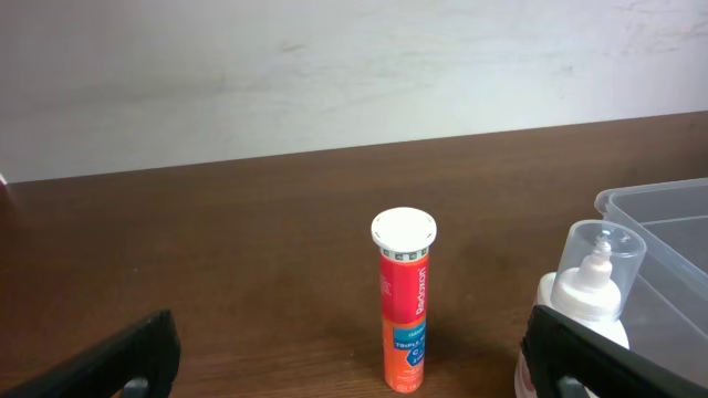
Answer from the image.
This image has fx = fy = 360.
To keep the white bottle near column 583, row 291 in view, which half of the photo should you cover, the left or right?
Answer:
left
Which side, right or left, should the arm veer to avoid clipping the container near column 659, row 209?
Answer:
left
